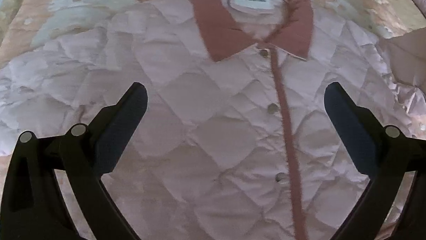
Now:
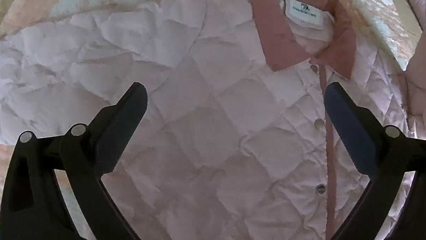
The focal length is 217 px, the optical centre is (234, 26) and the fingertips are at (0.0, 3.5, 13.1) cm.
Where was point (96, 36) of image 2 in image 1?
[61, 55]
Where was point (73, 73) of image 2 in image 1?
[45, 87]
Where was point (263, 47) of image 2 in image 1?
[204, 40]
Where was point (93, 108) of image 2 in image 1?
[58, 113]
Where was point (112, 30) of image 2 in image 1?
[73, 48]
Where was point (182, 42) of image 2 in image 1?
[127, 48]
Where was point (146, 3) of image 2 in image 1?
[101, 21]
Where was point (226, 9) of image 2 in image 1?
[167, 12]
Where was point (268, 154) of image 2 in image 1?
[215, 143]
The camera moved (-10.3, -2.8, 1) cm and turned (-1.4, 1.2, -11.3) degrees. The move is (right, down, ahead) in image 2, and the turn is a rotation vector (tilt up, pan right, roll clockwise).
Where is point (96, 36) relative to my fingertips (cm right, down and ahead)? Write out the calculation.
Same point in image 1: (61, 55)
Lens distortion: too large to triangulate
Estimated depth ≈ 24.8 cm
Right of the camera ≈ -18.5 cm
Down from the camera ≈ 1.4 cm
From the fingertips = (right, down, depth) - fingertips = (-18.5, 1.4, 24.8) - (0.0, 3.5, 13.1) = (-18.5, -2.1, 11.7) cm
Would the fingertips close on that exact spot? no
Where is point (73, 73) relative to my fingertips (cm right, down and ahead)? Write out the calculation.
Same point in image 1: (45, 87)
Lens distortion: too large to triangulate
Estimated depth ≈ 20.2 cm
Right of the camera ≈ -19.2 cm
Down from the camera ≈ 5.7 cm
From the fingertips = (right, down, depth) - fingertips = (-19.2, 5.7, 20.2) - (0.0, 3.5, 13.1) = (-19.2, 2.2, 7.1) cm
Would the fingertips close on that exact spot? no
